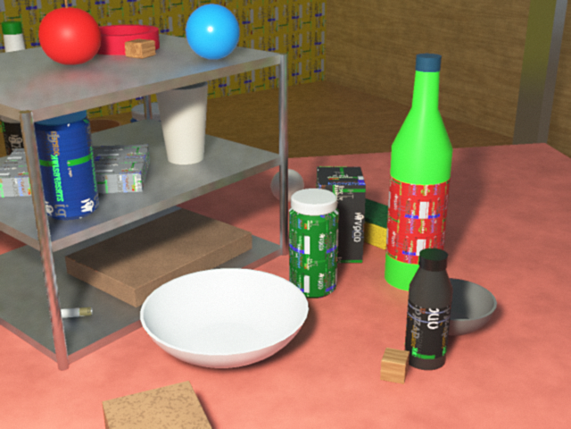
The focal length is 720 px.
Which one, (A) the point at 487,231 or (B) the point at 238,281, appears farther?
(A) the point at 487,231

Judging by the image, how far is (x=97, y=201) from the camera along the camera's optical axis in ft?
2.665

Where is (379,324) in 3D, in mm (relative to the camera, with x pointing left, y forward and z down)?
(-114, 876, 134)

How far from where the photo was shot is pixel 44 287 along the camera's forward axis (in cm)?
94.1

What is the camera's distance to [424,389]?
76.0cm

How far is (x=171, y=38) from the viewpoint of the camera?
1.049 meters

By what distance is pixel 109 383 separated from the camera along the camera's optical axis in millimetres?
771

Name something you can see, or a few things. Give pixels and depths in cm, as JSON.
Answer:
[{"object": "battery", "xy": [77, 312], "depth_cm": 86.8}, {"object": "box", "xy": [157, 254], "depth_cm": 96.9}, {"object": "bowl", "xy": [224, 316], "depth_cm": 88.5}, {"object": "jar", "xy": [313, 242], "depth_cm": 89.7}]

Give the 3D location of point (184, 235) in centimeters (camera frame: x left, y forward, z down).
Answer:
(14.4, 102.4, 3.0)

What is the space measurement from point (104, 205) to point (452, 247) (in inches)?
20.45

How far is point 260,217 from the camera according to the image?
1177 mm

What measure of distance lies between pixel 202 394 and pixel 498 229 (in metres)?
0.589

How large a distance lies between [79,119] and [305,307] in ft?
1.054

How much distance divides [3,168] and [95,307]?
7.99 inches

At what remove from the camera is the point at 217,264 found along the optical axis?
992 mm

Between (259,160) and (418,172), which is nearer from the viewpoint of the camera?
(418,172)

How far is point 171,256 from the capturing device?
0.964m

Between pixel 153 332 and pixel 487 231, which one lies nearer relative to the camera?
pixel 153 332
